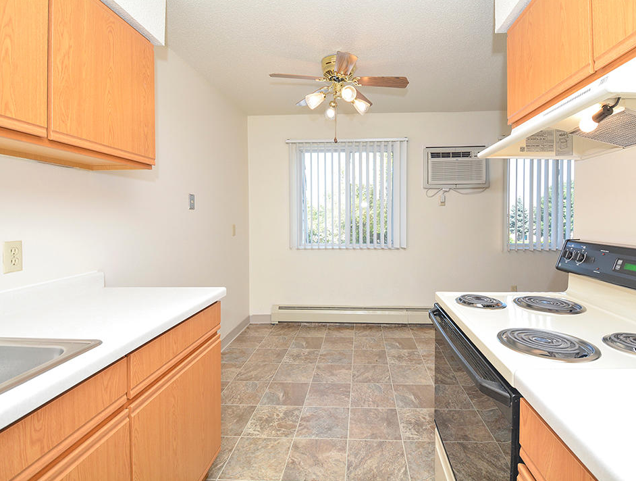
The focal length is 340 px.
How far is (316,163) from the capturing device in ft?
14.1

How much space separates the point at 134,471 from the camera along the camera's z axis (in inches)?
42.0

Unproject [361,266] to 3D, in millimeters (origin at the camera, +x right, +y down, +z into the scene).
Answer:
(560, 334, 4340)

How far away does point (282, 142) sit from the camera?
4.34m

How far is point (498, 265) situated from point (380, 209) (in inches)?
63.7

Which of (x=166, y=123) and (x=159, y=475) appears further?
(x=166, y=123)

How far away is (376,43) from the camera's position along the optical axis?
2.52 metres

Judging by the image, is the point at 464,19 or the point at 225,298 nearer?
the point at 464,19

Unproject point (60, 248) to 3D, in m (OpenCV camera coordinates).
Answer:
(-1.23, 0.04, 1.61)

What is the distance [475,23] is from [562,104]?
166 centimetres

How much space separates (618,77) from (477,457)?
3.57ft

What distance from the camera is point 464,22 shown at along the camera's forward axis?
2.26 metres

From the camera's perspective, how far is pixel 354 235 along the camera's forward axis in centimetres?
429

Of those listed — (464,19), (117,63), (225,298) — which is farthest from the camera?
(225,298)

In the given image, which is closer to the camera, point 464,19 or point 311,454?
point 311,454

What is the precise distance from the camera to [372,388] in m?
2.61

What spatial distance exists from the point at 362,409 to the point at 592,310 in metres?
1.51

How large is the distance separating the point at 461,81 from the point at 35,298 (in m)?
3.62

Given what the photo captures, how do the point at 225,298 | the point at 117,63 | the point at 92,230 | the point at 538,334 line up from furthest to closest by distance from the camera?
the point at 225,298 → the point at 92,230 → the point at 117,63 → the point at 538,334

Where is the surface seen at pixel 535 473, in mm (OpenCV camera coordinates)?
(471, 505, 729)

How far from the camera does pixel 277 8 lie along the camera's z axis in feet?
6.85

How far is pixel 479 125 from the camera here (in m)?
4.17

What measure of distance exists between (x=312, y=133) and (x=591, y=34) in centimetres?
342
